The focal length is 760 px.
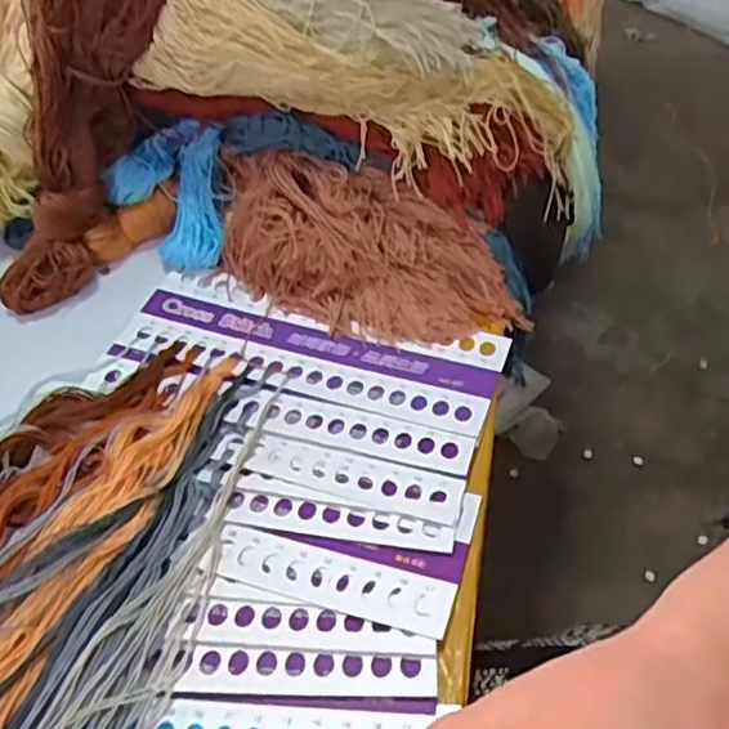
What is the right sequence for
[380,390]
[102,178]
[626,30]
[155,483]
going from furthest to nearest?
[626,30] → [102,178] → [380,390] → [155,483]

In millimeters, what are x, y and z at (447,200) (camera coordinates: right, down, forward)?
(52, -104, 481)

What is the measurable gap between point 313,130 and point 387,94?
0.192ft

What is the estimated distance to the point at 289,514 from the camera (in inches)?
15.87

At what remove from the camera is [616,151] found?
4.451 feet

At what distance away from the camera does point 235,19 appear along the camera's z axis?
0.435m

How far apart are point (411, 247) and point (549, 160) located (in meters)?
0.110

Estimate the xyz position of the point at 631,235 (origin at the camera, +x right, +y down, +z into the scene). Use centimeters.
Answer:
(46.1, -22.3, 131.3)

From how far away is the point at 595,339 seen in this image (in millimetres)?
1212

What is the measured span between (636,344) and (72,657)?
3.484 ft

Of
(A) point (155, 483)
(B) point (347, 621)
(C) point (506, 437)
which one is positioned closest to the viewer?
(B) point (347, 621)

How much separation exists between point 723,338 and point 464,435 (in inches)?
37.19

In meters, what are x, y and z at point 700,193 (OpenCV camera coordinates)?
(0.591, -0.301, 1.341)

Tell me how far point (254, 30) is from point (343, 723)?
14.43 inches

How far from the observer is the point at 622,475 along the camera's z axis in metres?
1.095

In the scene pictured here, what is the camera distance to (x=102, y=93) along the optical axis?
1.527ft

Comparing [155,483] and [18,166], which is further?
[18,166]

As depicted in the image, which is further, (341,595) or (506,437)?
(506,437)

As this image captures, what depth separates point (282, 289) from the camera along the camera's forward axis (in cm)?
49.9

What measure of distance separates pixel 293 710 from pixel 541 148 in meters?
0.358

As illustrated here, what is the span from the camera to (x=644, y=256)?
4.280ft

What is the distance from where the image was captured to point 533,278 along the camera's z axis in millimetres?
506
